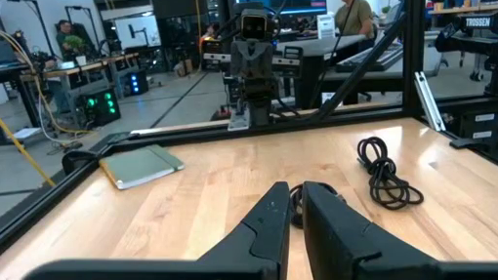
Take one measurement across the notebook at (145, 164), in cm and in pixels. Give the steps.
Real size: about 13.3 cm
Edges: (108, 175), (174, 156)
Size in pixels = sqrt((174 - 108)^2 + (175 - 156)^2) = 69 px
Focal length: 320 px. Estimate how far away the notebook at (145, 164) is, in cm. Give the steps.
Distance from the camera = focal length * real size / size in pixels = 320 * 13.3 / 69 = 61.7 cm
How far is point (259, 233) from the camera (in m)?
0.07
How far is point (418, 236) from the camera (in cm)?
35.7
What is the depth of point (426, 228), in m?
0.37
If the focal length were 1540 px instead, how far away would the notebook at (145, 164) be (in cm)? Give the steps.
Distance from the camera = focal length * real size / size in pixels = 1540 * 13.3 / 69 = 296.8 cm
